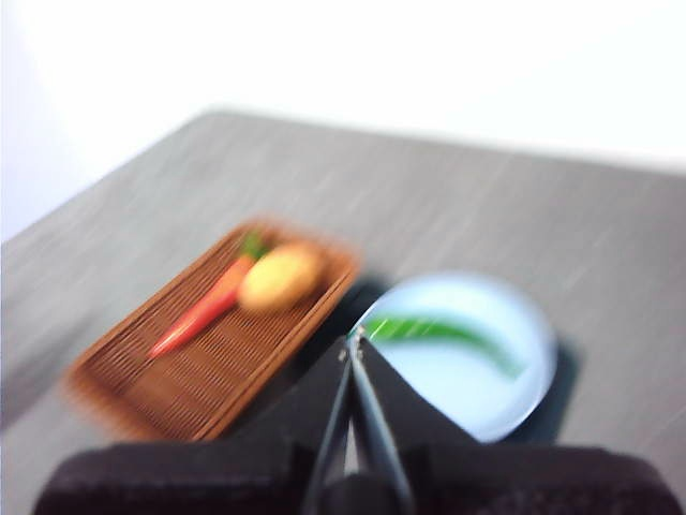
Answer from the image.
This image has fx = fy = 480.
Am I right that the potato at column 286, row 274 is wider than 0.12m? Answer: no
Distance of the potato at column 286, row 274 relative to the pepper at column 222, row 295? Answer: about 8.6cm
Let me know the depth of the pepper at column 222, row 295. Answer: about 56.2cm
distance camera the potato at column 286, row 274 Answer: about 53.7cm
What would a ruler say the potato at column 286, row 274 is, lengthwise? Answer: about 10.8cm
